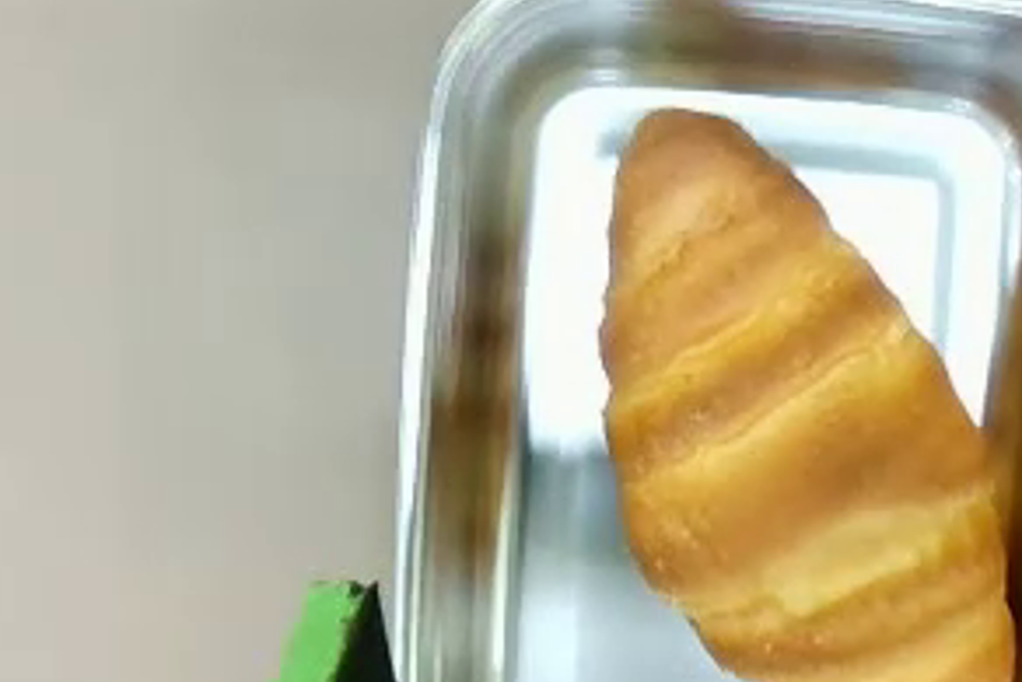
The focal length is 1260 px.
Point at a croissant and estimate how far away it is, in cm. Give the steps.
Position in the image: (806, 501)
Opposite edges: (620, 484), (963, 413)
Span in pixels = sqrt((963 - 620)^2 + (484 - 413)^2) = 350 px
Physical span: about 6.4 cm
Distance = focal length * physical span / span in pixels = 1260 * 6.4 / 350 = 23.0 cm
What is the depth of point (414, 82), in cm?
25.6
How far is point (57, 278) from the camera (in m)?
0.256
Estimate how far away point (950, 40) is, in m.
0.222
